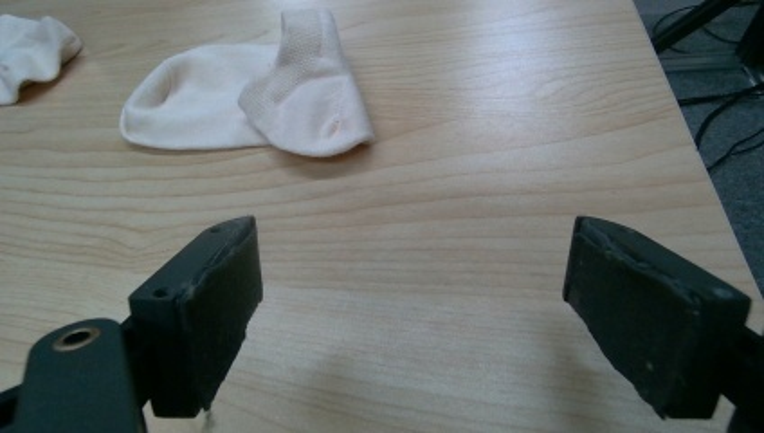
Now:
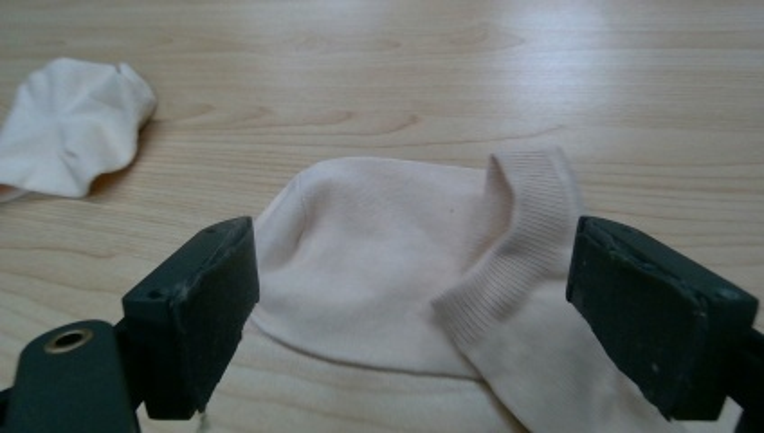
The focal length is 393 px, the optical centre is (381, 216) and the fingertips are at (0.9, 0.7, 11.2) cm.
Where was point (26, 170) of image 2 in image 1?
out of view
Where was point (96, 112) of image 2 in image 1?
[29, 48]
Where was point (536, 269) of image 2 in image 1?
[300, 71]
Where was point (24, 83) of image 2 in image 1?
out of view
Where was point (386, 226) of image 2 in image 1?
[228, 82]
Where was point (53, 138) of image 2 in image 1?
out of view
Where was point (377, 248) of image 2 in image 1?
[220, 94]
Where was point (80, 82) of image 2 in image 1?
[18, 29]
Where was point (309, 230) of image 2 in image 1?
[173, 89]
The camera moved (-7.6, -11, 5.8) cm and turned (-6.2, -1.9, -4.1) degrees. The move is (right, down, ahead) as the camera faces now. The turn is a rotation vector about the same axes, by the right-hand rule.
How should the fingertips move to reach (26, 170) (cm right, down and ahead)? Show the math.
Match in image 1: out of view, so can't triangulate
Depth by eye ≈ 20.2 cm
Right of the camera ≈ -18.4 cm
Down from the camera ≈ -2.4 cm
Offset = (right, down, depth) - fingertips = (-18.4, -2.4, 20.2) - (0.9, 0.7, 11.2) = (-19.3, -3.1, 9.0) cm
Would closing now pinch that exact spot? no
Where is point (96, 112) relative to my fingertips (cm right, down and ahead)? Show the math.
Match in image 1: (29, 48)
Lens distortion: small
Corrected for the turn = (29, 48) rotated by (6.2, 1.9, 4.1) degrees = (47, -25)
Disparity in y = -25 - 112 = -137 px
Pixels from centre = -25 - 216 = -241 px
Depth = (focal length * move down - pixels from centre * move ahead) / disparity = (393 * (-11) - (-241) * 5.8) / (-137) = (-4323 - (-1397.8)) / (-137) = -2925.2 / (-137) = 21.4 cm
Right of the camera ≈ -15.7 cm
Down from the camera ≈ -5.7 cm
Offset = (right, down, depth) - fingertips = (-15.7, -5.7, 21.4) - (0.9, 0.7, 11.2) = (-16.6, -6.4, 10.2) cm
Would closing now pinch that exact spot? no
